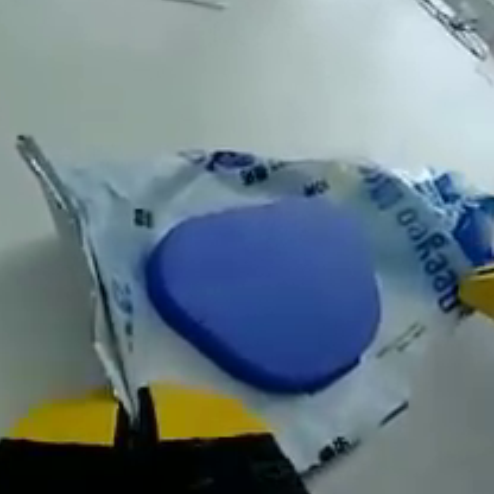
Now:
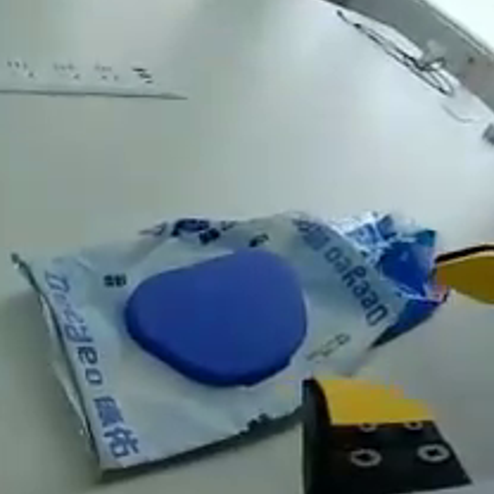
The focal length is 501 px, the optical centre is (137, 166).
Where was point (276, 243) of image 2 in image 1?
[338, 194]
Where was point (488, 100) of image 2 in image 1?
out of view
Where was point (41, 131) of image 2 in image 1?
[42, 23]
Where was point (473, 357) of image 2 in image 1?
out of view
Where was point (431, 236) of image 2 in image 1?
out of view
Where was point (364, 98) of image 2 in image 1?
[406, 45]
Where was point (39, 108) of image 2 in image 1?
out of view
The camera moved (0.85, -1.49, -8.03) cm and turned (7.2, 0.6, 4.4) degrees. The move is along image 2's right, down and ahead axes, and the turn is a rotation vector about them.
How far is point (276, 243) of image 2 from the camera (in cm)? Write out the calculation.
Same point in image 1: (338, 194)
Lens distortion: too large to triangulate
Depth by eye ≈ 30.6 cm
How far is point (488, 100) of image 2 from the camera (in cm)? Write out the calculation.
Same point in image 1: out of view, so can't triangulate
Depth by eye ≈ 184.9 cm
